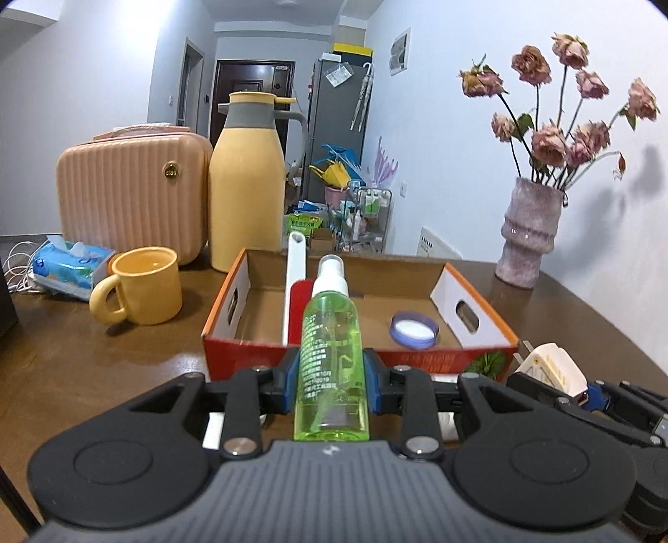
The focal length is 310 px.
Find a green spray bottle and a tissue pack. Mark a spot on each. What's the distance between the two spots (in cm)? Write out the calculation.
Green spray bottle: pixel (332, 355), depth ≈ 13.2 cm
Tissue pack: pixel (69, 265), depth ≈ 35.1 cm
Gap in the image plane ≈ 40.7 cm
Depth gap = 35.1 − 13.2 = 21.9 cm
Distance = √(gap in the image plane² + depth gap²) = √(40.7² + 21.9²) = 46.2 cm
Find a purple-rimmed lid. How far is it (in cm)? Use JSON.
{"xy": [414, 330], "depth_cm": 42.0}
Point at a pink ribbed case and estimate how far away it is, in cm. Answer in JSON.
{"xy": [133, 200], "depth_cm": 44.0}
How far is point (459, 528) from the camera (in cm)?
3.5
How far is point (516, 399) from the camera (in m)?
0.077
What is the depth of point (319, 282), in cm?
19.0
